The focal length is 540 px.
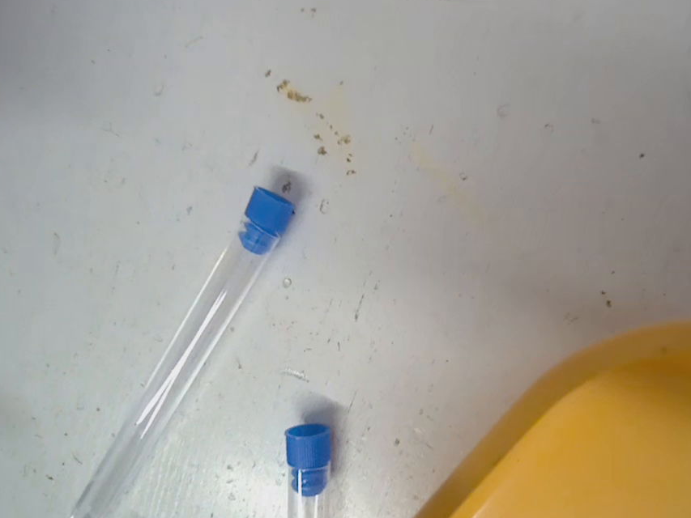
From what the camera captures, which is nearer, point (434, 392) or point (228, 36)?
point (434, 392)

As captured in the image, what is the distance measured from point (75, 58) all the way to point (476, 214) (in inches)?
7.29

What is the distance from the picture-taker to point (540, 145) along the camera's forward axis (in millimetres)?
178

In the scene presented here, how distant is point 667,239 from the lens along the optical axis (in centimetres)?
16.5

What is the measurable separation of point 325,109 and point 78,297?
0.427 ft

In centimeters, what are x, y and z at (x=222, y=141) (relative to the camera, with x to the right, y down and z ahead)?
(-4.8, -4.3, 21.4)

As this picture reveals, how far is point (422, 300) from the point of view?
186mm

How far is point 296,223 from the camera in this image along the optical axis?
20.2cm

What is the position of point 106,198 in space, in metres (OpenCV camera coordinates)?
(-0.101, -0.023, 0.229)

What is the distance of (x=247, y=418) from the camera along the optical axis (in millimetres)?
204

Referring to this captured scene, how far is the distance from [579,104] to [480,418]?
10.0 centimetres

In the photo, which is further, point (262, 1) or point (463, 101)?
point (262, 1)

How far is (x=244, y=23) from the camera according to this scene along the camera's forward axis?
214mm

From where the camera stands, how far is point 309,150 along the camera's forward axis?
0.202m

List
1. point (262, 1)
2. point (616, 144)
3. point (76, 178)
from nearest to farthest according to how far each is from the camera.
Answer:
point (616, 144) < point (262, 1) < point (76, 178)

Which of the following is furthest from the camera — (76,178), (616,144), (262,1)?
(76,178)

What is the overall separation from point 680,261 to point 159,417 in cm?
19.2

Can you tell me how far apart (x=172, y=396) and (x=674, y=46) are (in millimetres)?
209

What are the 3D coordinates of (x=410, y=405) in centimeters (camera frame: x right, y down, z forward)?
(2.3, 4.7, 18.6)

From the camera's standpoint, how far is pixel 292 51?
0.678 feet

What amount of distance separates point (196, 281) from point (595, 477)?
153mm

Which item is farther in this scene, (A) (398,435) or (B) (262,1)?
(B) (262,1)

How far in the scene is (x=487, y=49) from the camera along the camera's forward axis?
0.606 feet
